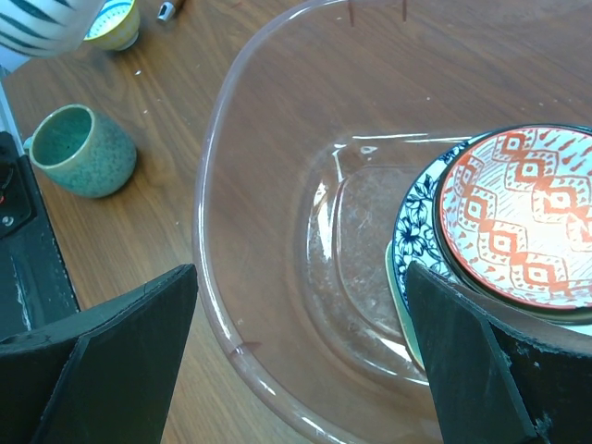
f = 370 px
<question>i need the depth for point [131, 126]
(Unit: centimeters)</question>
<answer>Depth: 52.7 cm.</answer>
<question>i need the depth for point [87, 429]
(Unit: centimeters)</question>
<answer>Depth: 7.6 cm.</answer>
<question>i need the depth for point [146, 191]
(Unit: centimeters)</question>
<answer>Depth: 47.4 cm.</answer>
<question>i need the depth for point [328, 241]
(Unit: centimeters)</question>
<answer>Depth: 38.4 cm.</answer>
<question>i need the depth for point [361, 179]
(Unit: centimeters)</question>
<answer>Depth: 39.9 cm.</answer>
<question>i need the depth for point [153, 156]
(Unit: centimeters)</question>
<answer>Depth: 49.3 cm.</answer>
